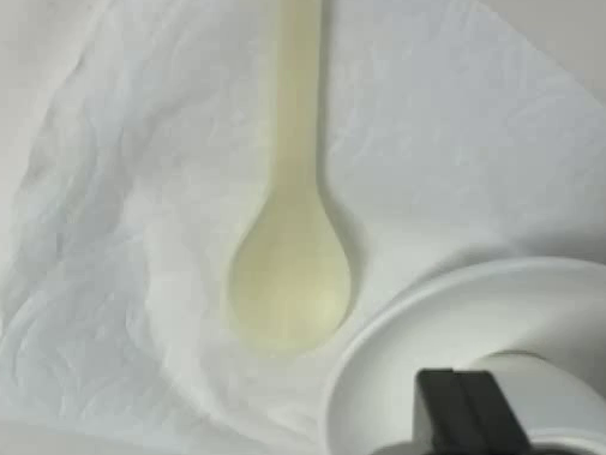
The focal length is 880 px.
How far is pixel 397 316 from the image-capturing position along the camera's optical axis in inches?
10.20

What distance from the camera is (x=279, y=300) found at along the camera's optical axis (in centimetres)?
26.1

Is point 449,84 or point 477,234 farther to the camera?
point 477,234

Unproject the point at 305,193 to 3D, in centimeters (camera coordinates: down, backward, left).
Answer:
(-0.9, -24.3, -0.1)

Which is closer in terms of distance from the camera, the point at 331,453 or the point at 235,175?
the point at 235,175

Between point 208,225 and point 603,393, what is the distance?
0.132m

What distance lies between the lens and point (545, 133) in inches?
9.37

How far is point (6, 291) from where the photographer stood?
0.245 metres

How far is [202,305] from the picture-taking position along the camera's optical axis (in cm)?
26.4

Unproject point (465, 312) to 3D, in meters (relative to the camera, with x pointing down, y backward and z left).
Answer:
(0.025, -0.258, -0.048)

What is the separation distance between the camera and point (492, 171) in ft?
0.800

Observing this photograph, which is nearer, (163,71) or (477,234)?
(163,71)

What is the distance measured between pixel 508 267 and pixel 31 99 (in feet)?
0.449

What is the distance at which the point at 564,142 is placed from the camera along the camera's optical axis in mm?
239

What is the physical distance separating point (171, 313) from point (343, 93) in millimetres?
86

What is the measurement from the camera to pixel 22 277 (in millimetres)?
246

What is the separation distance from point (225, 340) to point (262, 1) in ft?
0.344
